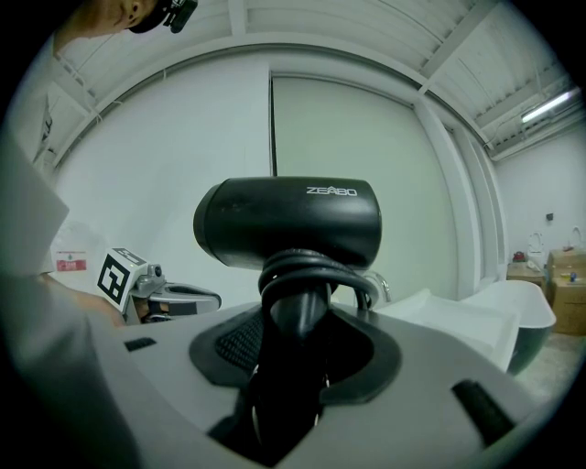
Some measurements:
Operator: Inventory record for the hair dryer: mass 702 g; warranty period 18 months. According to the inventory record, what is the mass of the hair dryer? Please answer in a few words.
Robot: 702 g.
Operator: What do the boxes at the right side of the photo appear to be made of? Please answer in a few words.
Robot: Brown cardboard.
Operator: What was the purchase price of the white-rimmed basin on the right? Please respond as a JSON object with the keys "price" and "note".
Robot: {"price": null, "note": "The purchase price cannot be determined from the photo."}
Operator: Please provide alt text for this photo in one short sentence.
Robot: A black hair dryer with its cord wrapped around the handle is seen through a fisheye lens in a white-walled room.
Operator: What's the camera's distance to the dryer near (x=287, y=220)? Use m.
Robot: 0.092
